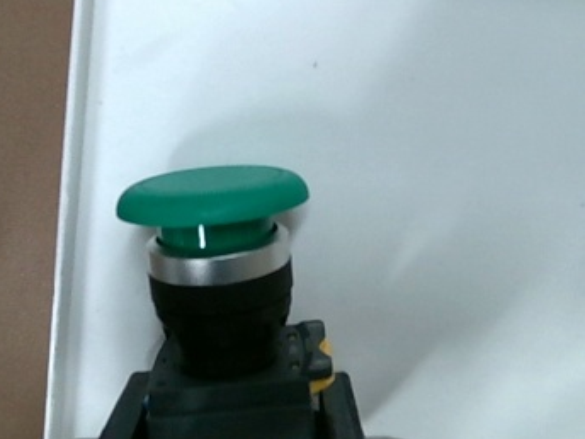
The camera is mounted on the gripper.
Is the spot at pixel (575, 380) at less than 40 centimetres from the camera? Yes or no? yes
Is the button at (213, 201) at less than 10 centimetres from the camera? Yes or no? no
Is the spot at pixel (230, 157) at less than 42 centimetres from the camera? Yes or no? yes
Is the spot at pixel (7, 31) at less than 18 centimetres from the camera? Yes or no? no
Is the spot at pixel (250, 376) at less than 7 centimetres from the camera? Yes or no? no
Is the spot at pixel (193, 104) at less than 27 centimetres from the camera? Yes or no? yes
